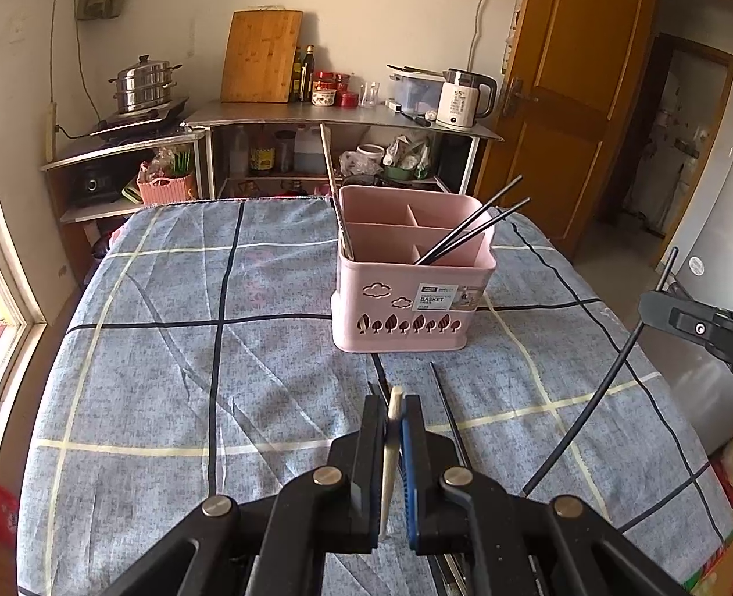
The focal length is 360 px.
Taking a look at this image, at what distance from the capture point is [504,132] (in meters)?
1.347

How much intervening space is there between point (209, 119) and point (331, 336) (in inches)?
42.69

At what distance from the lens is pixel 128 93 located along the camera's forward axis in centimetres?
95.8

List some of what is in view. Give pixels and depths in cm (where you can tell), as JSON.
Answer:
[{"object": "cutting board", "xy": [263, 55], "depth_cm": 122.9}, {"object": "steel counter", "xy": [341, 113], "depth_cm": 123.5}, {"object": "wooden door", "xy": [568, 81], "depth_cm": 118.9}, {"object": "blue checked tablecloth", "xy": [167, 349], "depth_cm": 33.5}, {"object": "cream chopstick", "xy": [390, 460]}, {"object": "white kettle", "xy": [463, 99], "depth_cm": 114.0}]

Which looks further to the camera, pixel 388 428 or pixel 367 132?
pixel 367 132

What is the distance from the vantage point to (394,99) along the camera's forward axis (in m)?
1.423

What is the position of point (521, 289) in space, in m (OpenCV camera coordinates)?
(0.222, -0.014, 0.480)

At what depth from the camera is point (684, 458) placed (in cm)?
26.6

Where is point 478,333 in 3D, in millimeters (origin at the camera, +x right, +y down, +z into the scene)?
(131, 41, 406)

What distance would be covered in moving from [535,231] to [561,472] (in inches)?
19.61

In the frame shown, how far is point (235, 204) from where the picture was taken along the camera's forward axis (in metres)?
0.577

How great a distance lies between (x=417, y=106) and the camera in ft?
4.433

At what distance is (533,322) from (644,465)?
23.4 centimetres

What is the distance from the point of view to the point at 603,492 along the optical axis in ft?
0.813

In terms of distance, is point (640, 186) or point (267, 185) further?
point (640, 186)

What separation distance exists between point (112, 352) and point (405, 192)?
14.37 inches

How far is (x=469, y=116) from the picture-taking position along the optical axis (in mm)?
1188

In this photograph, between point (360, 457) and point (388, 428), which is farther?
point (388, 428)
